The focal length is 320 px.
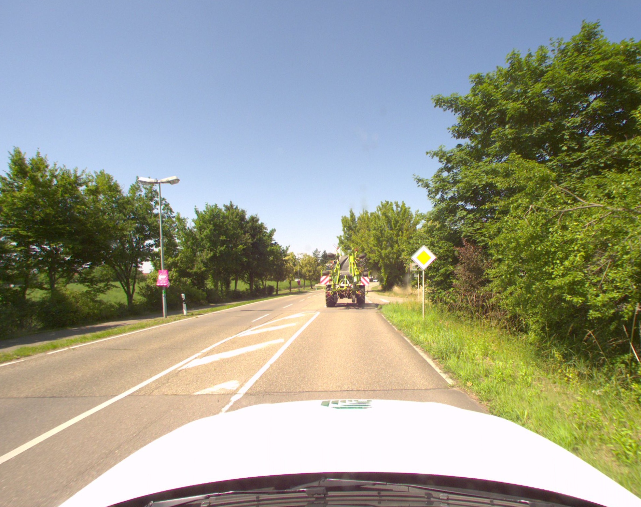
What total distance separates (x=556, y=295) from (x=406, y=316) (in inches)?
296

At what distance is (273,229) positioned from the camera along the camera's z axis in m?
47.5

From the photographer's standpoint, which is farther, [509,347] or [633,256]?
[509,347]

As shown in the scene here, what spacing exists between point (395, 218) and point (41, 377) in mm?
40287

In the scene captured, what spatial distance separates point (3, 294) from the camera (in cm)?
1459

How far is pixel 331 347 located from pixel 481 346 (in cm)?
326

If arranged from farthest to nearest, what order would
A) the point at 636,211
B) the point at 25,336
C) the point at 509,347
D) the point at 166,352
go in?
the point at 25,336
the point at 166,352
the point at 509,347
the point at 636,211

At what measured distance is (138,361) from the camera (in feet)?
21.2

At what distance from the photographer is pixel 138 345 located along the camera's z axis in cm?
828

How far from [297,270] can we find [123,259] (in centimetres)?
4567

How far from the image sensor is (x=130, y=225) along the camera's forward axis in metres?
21.6

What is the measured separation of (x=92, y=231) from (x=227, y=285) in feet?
73.9

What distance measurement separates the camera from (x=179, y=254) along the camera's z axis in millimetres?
28728

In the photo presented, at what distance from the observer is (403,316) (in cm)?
1092

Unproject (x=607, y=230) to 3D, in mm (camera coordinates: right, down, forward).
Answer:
(3949, -314, 4102)

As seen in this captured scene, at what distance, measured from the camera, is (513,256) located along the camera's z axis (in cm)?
461

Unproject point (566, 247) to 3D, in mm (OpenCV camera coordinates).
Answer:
(3541, -86, 4314)

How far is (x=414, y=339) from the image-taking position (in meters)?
7.39

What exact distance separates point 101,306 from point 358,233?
116 ft

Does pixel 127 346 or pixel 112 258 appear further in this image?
pixel 112 258

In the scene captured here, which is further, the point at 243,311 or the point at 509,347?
the point at 243,311

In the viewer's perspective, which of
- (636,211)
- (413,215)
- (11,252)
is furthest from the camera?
(413,215)

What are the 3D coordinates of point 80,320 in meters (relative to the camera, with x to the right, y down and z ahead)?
(-11.65, 3.28, 16.04)
